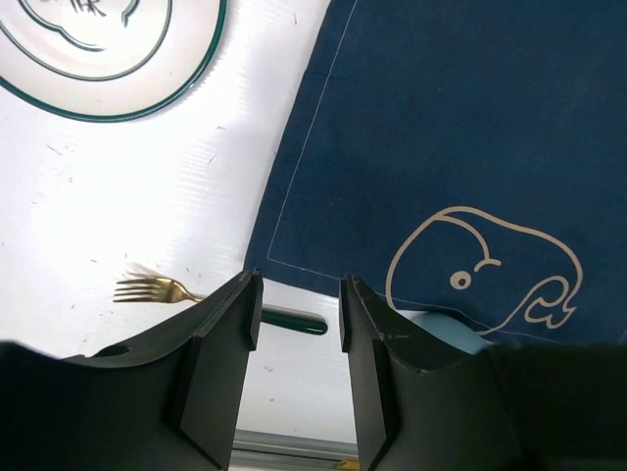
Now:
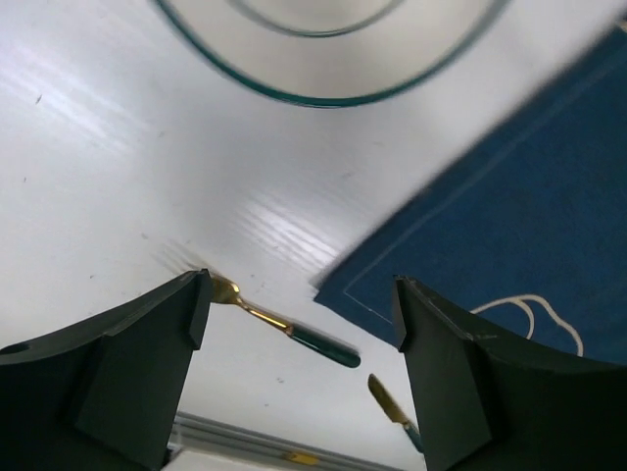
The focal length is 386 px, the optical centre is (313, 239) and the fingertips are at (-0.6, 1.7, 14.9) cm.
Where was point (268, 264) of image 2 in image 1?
[194, 255]
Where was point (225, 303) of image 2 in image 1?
[179, 301]
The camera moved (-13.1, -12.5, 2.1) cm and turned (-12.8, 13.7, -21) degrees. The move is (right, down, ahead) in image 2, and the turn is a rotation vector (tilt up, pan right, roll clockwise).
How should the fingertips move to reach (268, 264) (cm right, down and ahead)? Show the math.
Same point in image 1: (194, 255)
Lens distortion: small
Without the rotation = (194, 255) rotated by (12.8, -13.7, 21) degrees = (98, 97)
Disparity in x = 98 - 268 = -170 px
Pixels from centre = 98 - 313 = -215 px
Depth = (focal length * move right - pixels from centre * move ahead) / disparity = (386 * (-13.1) - (-215) * 2.1) / (-170) = (-5056.6 - (-451.5)) / (-170) = -4605.1 / (-170) = 27.1 cm
Right of the camera = (x - centre x) * depth / focal length = (268 - 313) * 27.1 / 386 = -3.2 cm
Down from the camera = (y - centre y) * depth / focal length = (264 - 239) * 27.1 / 386 = 1.8 cm
Offset = (right, down, depth) - fingertips = (-3.2, 1.8, 27.1) - (-0.6, 1.7, 14.9) = (-2.6, 0.1, 12.2) cm
Between the fingers? no
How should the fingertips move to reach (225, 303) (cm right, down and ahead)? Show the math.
Same point in image 1: (179, 301)
Lens distortion: small
Without the rotation = (179, 301) rotated by (12.8, -13.7, 21) degrees = (66, 141)
Disparity in y = 141 - 303 = -162 px
Pixels from centre = 141 - 239 = -98 px
Depth = (focal length * move down - pixels from centre * move ahead) / disparity = (386 * (-12.5) - (-98) * 2.1) / (-162) = (-4825 - (-205.8)) / (-162) = -4619.2 / (-162) = 28.5 cm
Right of the camera = (x - centre x) * depth / focal length = (225 - 313) * 28.5 / 386 = -6.5 cm
Down from the camera = (y - centre y) * depth / focal length = (303 - 239) * 28.5 / 386 = 4.7 cm
Offset = (right, down, depth) - fingertips = (-6.5, 4.7, 28.5) - (-0.6, 1.7, 14.9) = (-5.9, 3.0, 13.6) cm
Between the fingers? no
